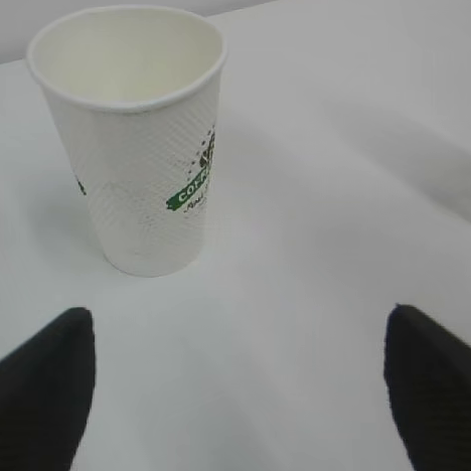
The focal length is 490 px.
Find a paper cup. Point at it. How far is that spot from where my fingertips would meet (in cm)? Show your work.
Where the fingertips would meet: at (243, 359), depth ≈ 12.0 cm
Paper cup: at (127, 75), depth ≈ 25.5 cm
Ahead = object depth - fingertip depth = 25.5 - 12.0 = 13.5 cm
Right of the fingertips ≈ -5.6 cm
Down from the fingertips ≈ -10.6 cm
Total distance = sqrt(ahead^2 + right^2 + down^2) = sqrt(13.5^2 + (-5.6)^2 + (-10.6)^2) = 18.1 cm
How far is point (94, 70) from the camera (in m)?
0.242
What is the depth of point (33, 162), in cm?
33.1
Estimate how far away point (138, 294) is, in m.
0.255
